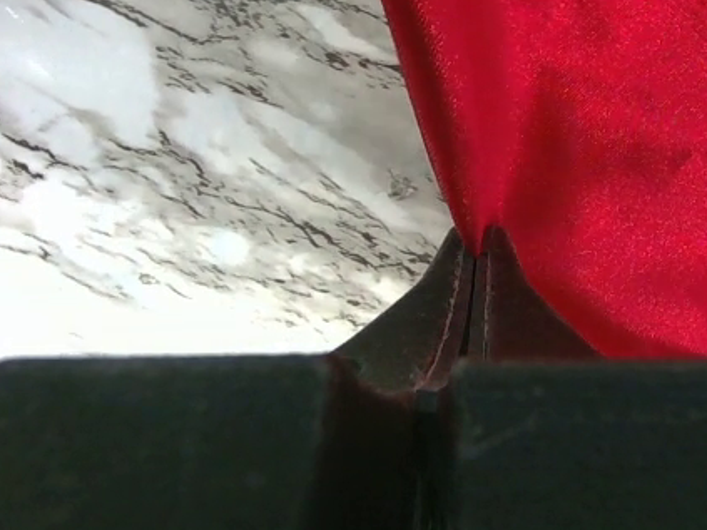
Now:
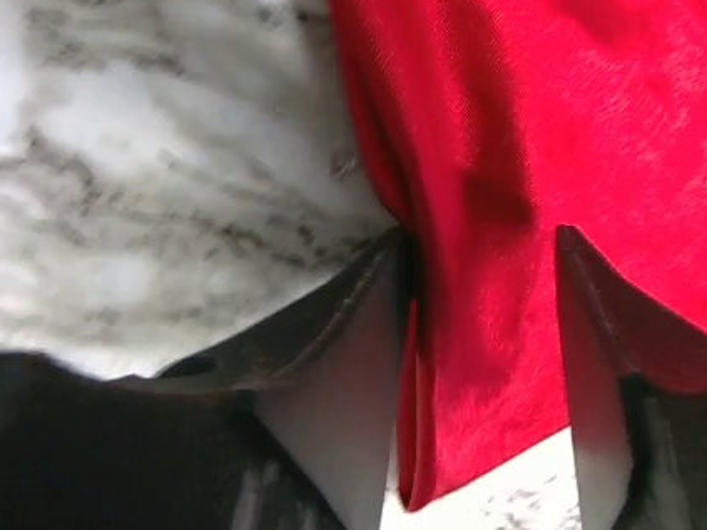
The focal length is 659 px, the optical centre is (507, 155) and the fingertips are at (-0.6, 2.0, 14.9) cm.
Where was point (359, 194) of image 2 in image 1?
[415, 214]
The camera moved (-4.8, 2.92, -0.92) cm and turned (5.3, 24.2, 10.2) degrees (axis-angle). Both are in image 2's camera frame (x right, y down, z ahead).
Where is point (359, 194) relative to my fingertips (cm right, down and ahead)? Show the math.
Same point in image 1: (415, 214)
Lens distortion: small
Without the rotation = (415, 214) rotated by (-5.3, -24.2, -10.2) degrees = (112, 338)
Disparity in x = 112 - 359 = -247 px
Pixels from centre = 112 - 507 = -395 px
Depth = (focal length · move right - pixels from centre · move ahead) / disparity = (659 · (-4.8) - (-395) · (-0.92)) / (-247) = (-3163.2 - 363.4) / (-247) = -3526.6 / (-247) = 14.3 cm
Right of the camera = (x - centre x) · depth / focal length = (359 - 507) · 14.3 / 659 = -3.2 cm
Down from the camera = (y - centre y) · depth / focal length = (194 - 155) · 14.3 / 659 = 0.8 cm
Offset = (right, down, depth) - fingertips = (-3.2, 0.8, 14.3) - (-0.6, 2.0, 14.9) = (-2.6, -1.2, -0.6) cm
Between the fingers? maybe
